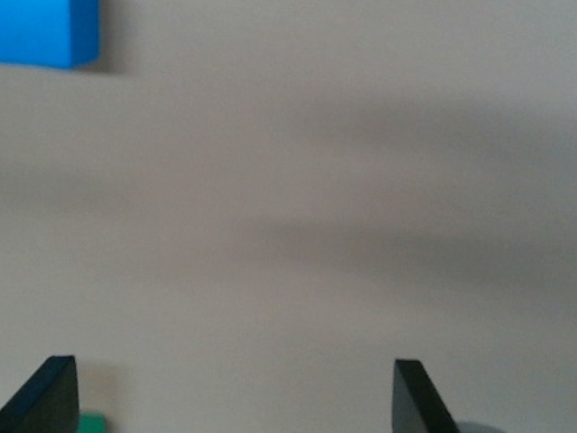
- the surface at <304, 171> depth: 37.7 centimetres
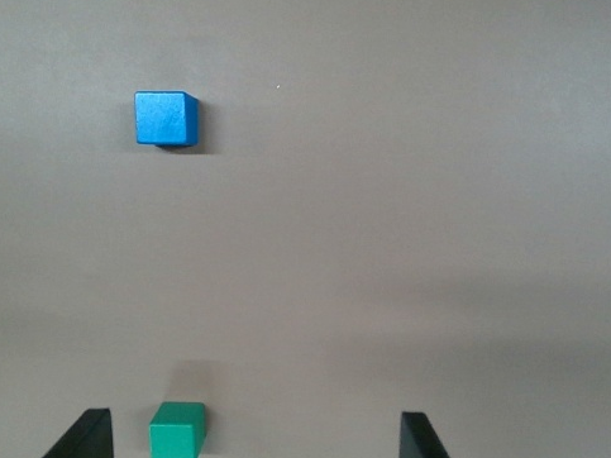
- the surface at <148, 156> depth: 52.4 centimetres
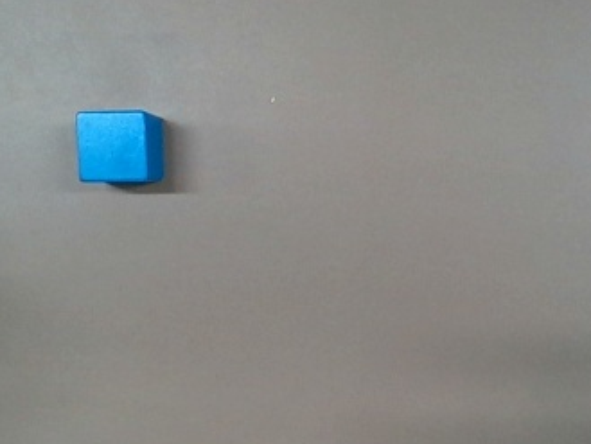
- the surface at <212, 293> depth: 54.9 centimetres
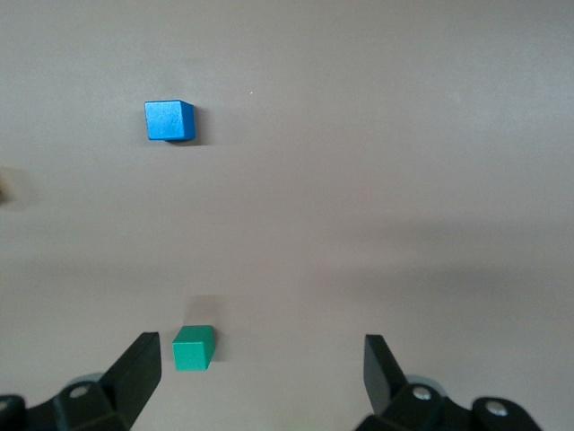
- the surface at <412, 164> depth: 50.3 centimetres
